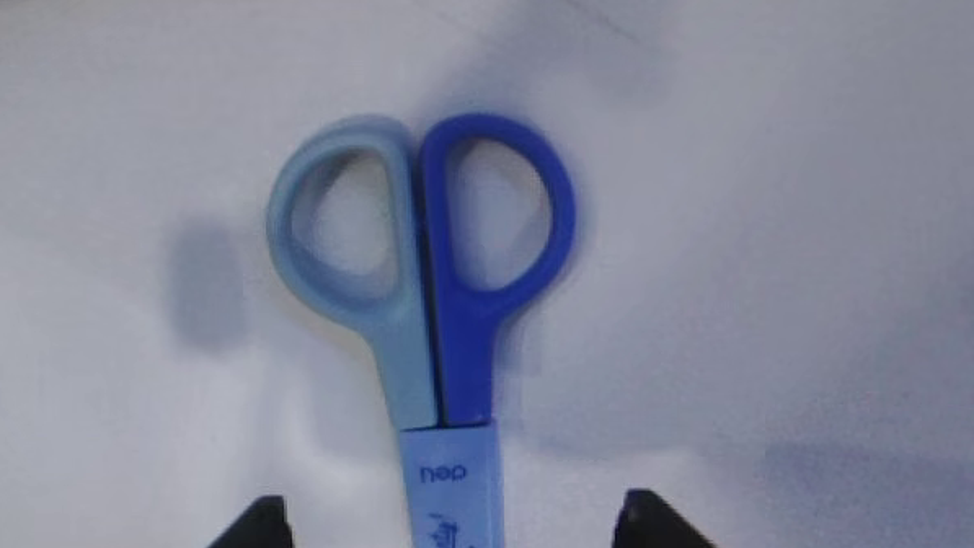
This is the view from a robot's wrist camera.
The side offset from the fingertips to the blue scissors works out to 0.1 inches left.
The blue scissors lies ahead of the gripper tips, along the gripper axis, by 1.3 inches.
